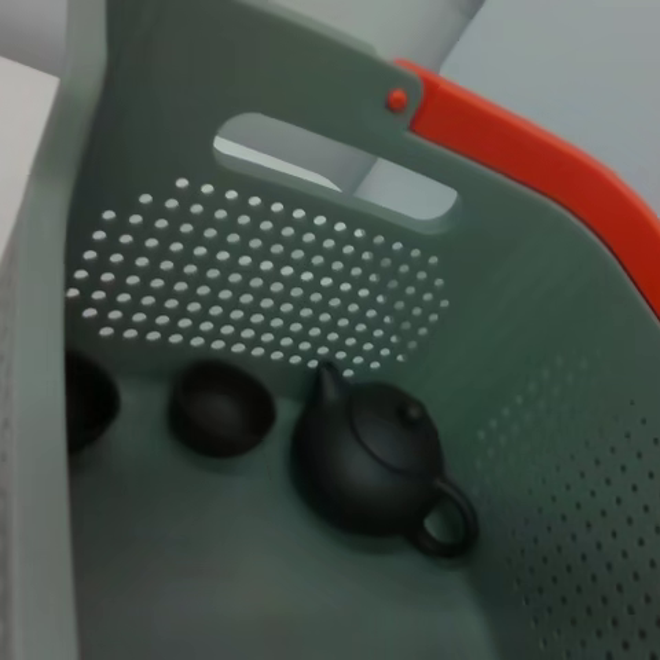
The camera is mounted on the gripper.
Exceeds 0.03 m in width: the black teapot? True or false? Answer: True.
How far off is the black teapot from whoever took this picture? Tell me briefly. Answer: The depth of the black teapot is 0.366 m.
